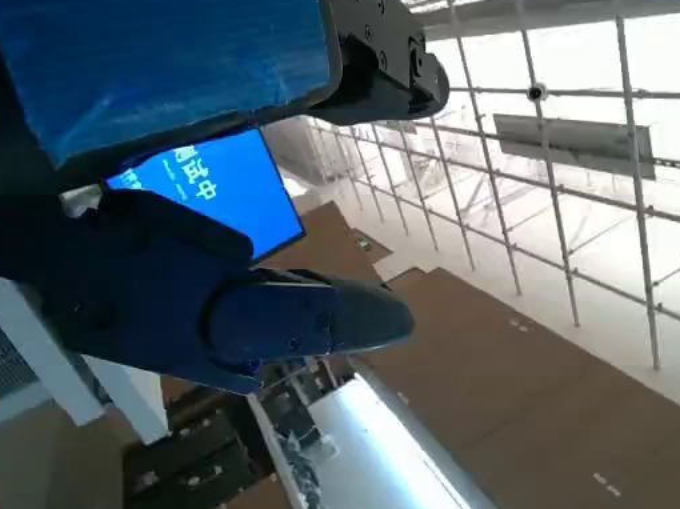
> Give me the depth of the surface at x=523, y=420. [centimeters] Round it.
Roughly 263 centimeters.
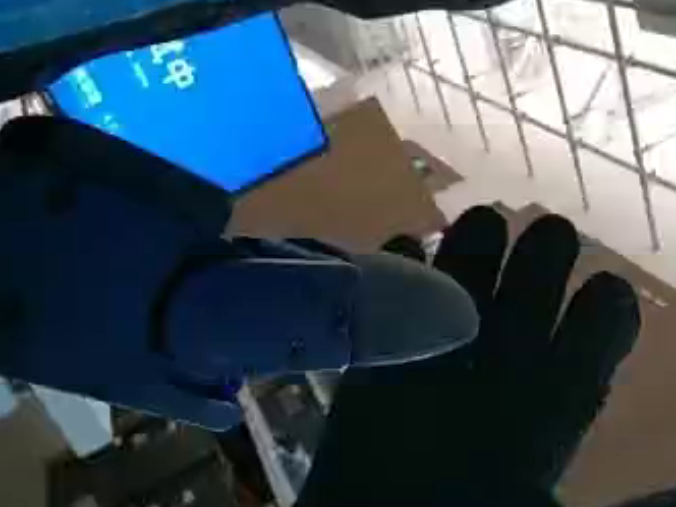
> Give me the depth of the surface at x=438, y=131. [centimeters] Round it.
Roughly 510 centimeters.
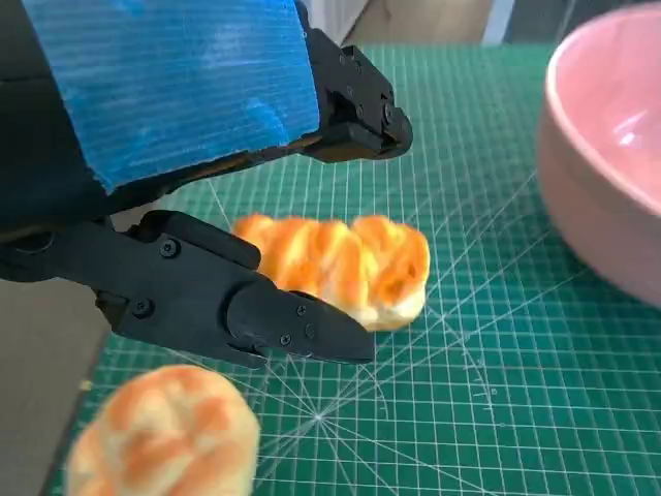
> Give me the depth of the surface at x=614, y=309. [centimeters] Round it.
Roughly 23 centimeters.
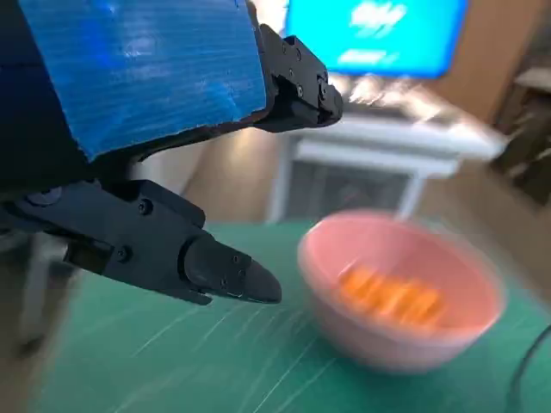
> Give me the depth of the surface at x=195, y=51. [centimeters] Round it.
Roughly 6 centimeters.
